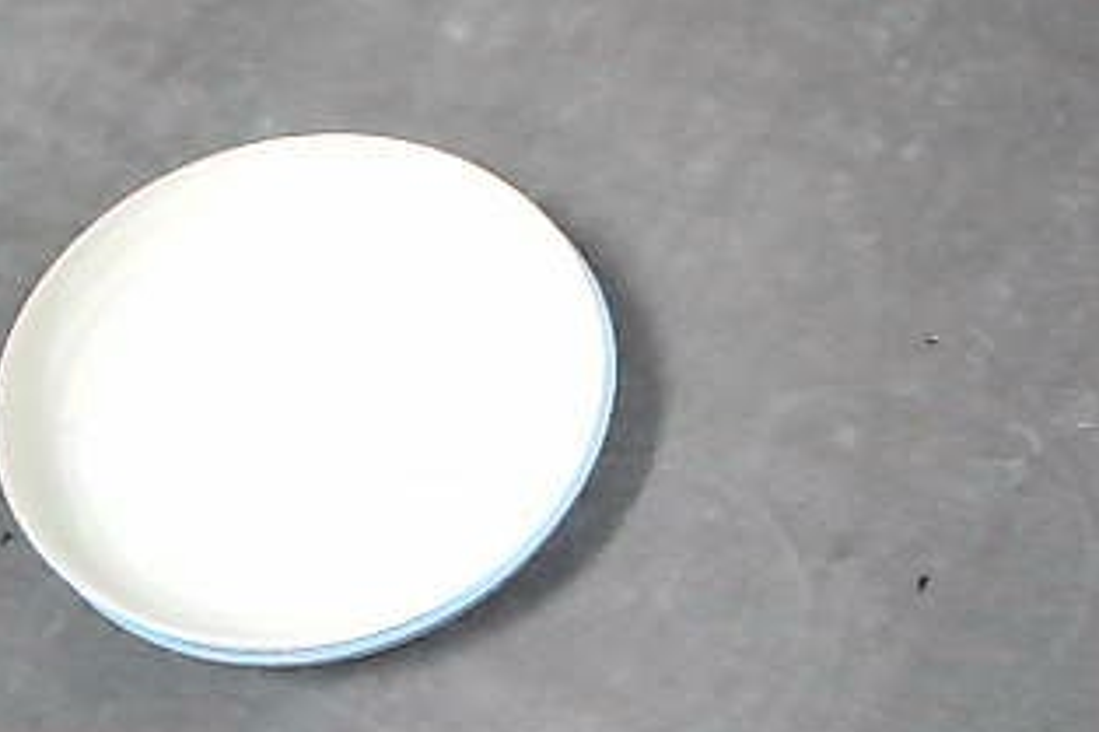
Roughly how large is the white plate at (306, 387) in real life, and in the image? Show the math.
Physical size ≈ 19.6 cm
Opposite edges: (95, 606), (511, 190)
Apparent size = √((511 - 95)² + (606 - 190)²) = 588 px
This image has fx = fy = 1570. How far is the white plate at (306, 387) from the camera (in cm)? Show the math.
Distance = focal length · physical size / apparent size = 1570 · 19.6 / 588 = 52.3 cm
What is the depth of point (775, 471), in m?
0.488
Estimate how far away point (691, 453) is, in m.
0.499
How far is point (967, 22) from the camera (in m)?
0.561
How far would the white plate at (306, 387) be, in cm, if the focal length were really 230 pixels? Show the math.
Distance = focal length · physical size / apparent size = 230 · 19.6 / 588 = 7.7 cm
